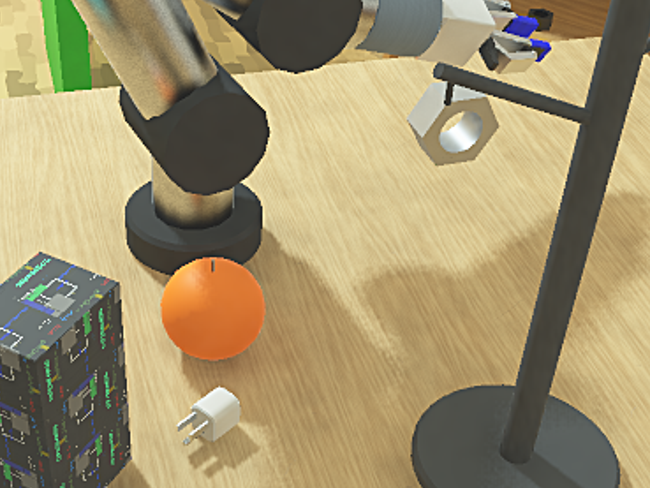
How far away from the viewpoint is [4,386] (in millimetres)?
642

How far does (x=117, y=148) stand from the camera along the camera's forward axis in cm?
109.4

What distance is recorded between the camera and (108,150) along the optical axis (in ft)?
3.578

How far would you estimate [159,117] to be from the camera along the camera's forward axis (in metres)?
0.862

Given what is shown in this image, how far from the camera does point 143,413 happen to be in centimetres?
80.9

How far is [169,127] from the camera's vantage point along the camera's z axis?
0.849 m

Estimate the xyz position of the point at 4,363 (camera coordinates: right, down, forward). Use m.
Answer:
(-0.186, 0.069, 0.629)

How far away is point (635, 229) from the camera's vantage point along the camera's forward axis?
40.74 inches

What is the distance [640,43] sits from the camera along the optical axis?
0.592 meters

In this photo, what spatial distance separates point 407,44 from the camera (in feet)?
3.117
